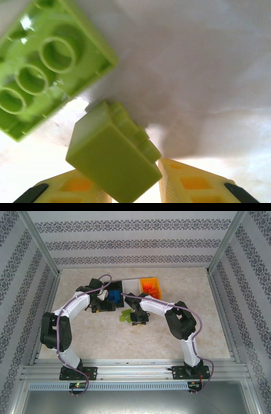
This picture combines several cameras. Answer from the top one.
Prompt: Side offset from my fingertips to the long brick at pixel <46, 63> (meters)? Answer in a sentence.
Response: Centering the tool tip on the long brick at pixel <46, 63> calls for a sideways translation of 0.033 m to the left.

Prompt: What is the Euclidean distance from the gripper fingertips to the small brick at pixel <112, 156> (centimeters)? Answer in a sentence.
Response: The gap from the gripper tips to the small brick at pixel <112, 156> is around 4.1 cm.

